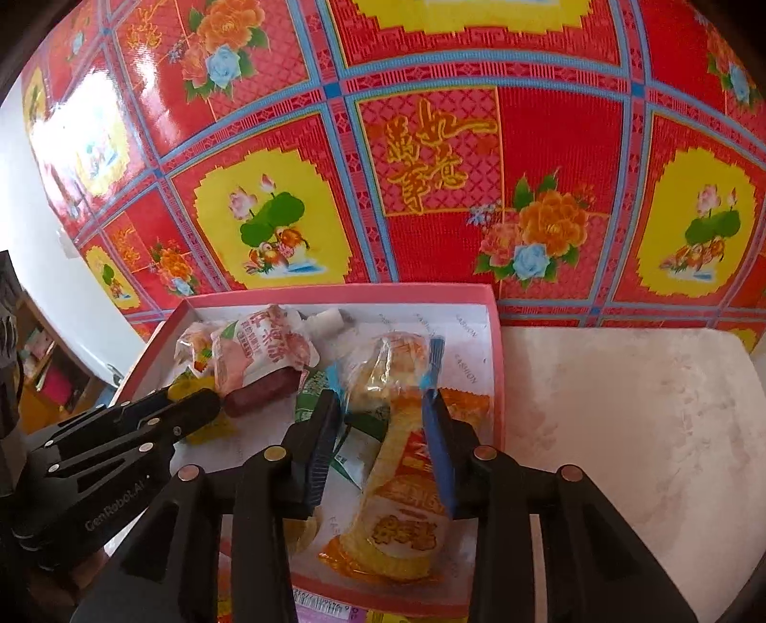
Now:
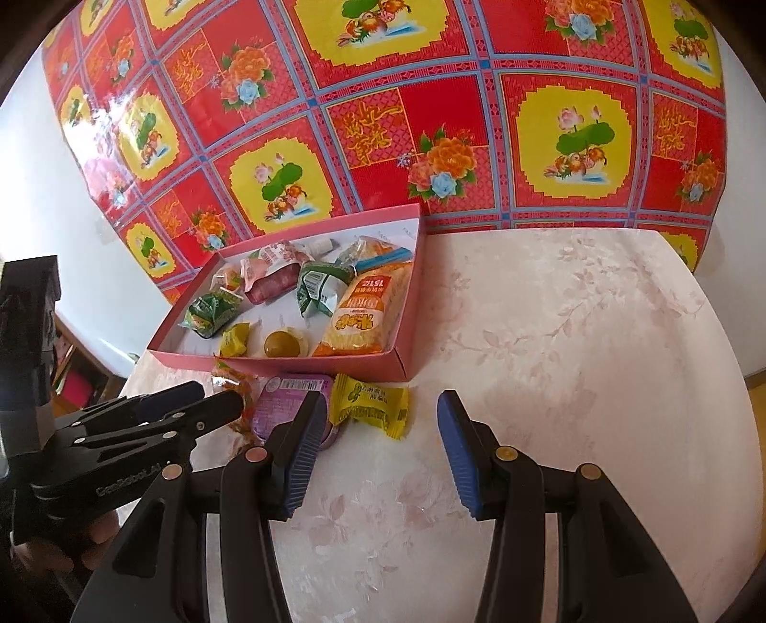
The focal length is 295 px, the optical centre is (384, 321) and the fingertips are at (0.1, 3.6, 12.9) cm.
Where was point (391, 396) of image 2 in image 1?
out of view
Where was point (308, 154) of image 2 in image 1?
[316, 181]
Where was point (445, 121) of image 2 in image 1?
[561, 165]
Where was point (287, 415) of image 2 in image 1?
out of view
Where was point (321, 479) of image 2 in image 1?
out of view
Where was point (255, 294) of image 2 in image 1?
[230, 404]
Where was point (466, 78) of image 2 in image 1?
[608, 103]
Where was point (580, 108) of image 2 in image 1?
[720, 187]
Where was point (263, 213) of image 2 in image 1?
[242, 262]
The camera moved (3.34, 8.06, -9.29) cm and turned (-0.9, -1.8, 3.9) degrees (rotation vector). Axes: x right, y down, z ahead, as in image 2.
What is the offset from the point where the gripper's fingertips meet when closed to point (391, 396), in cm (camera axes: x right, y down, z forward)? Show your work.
In image 1: out of view, so can't triangulate
Estimated depth ≈ 15.9 cm
Right of the camera ≈ 0.4 cm
Down from the camera ≈ 4.2 cm
From the fingertips = (right, down, depth) - fingertips = (0.4, 4.2, 15.9) - (0.1, 3.6, 12.9) = (0.3, 0.6, 3.0) cm
Between the fingers? no
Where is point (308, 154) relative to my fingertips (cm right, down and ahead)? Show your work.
In image 1: (316, 181)
Lens distortion: too large to triangulate
Estimated depth ≈ 23.7 cm
Right of the camera ≈ -7.1 cm
Down from the camera ≈ -15.6 cm
From the fingertips = (right, down, depth) - fingertips = (-7.1, -15.6, 23.7) - (0.1, 3.6, 12.9) = (-7.2, -19.2, 10.8) cm
Between the fingers? no
